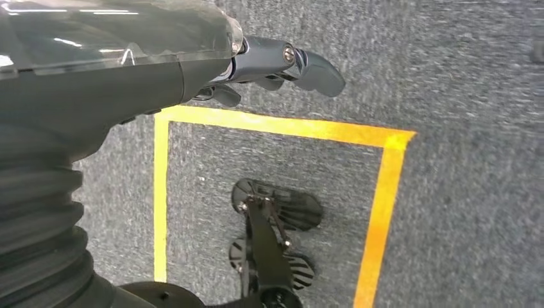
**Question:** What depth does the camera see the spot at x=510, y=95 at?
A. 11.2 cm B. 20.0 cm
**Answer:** A. 11.2 cm

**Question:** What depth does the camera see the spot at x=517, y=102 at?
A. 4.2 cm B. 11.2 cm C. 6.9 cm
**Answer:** B. 11.2 cm

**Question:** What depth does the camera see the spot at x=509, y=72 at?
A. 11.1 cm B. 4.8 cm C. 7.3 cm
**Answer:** A. 11.1 cm

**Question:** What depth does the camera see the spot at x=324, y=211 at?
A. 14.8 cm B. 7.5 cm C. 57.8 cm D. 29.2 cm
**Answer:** A. 14.8 cm

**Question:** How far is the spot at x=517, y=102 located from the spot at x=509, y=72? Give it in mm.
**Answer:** 12 mm

